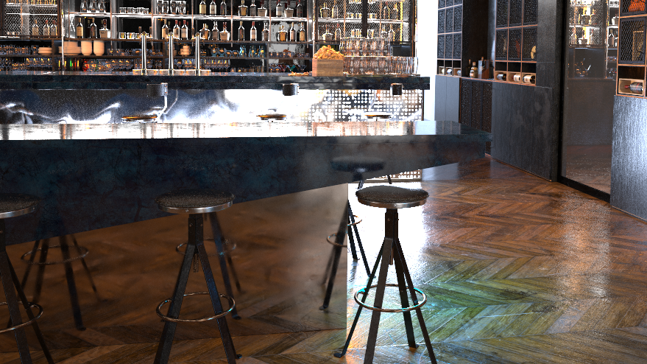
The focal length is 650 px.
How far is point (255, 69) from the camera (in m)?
9.788
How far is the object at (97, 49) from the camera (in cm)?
935.0
